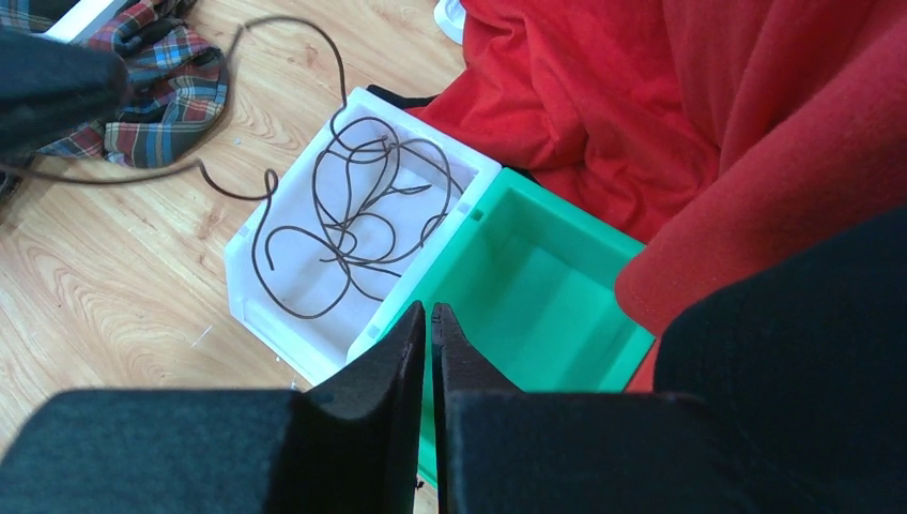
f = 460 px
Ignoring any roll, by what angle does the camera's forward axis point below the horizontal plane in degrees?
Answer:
70
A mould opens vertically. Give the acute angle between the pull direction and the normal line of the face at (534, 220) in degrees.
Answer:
90
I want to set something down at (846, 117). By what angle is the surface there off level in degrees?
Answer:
78
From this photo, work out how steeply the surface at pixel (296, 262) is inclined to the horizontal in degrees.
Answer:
88
